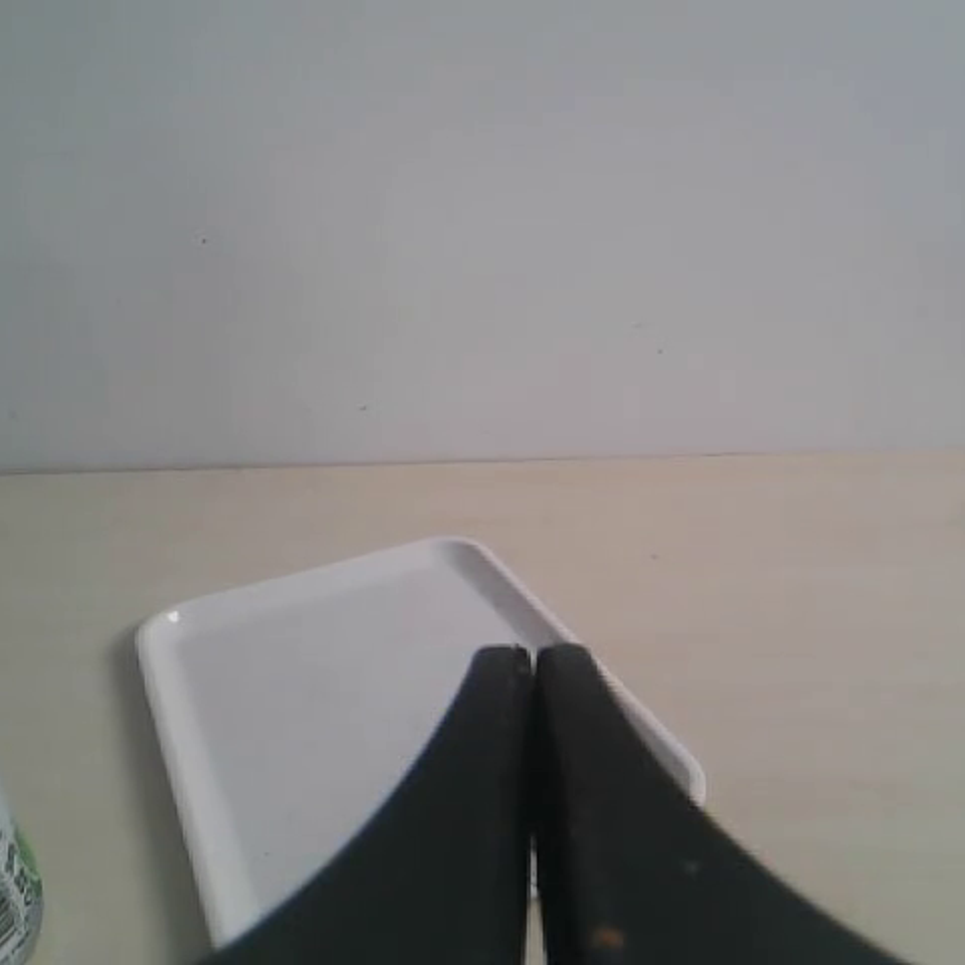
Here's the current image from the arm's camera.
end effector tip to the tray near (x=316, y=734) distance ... 34.7 cm
